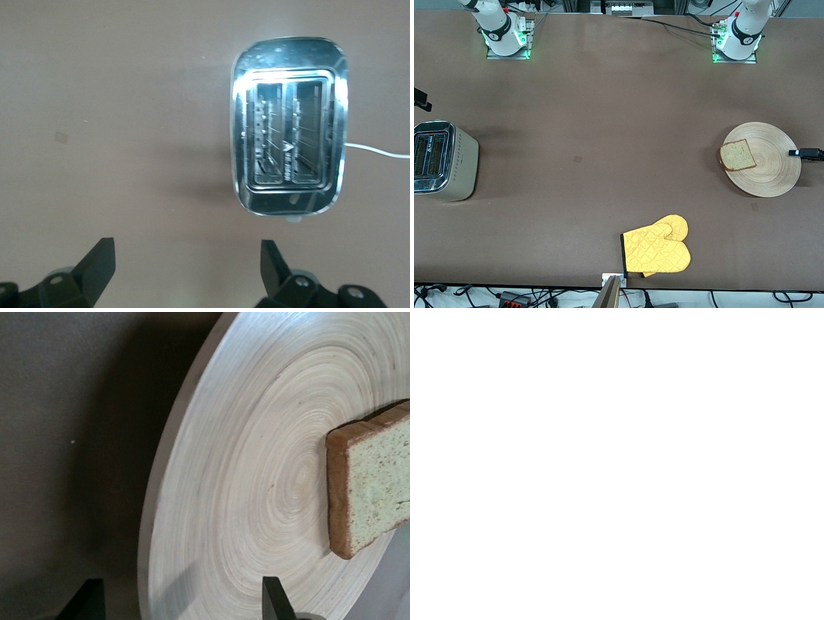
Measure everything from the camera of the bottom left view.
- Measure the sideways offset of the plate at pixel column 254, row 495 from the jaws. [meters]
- 0.040 m to the right
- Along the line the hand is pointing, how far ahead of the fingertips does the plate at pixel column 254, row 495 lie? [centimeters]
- ~4.4 cm
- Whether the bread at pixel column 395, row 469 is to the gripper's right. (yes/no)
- yes
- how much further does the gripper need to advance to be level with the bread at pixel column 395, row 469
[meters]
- ~0.108 m
